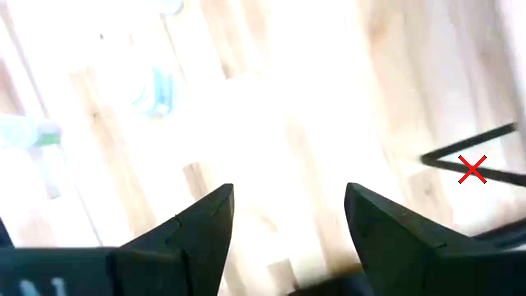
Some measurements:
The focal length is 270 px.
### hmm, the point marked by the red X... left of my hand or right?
Right

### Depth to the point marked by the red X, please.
34.1cm

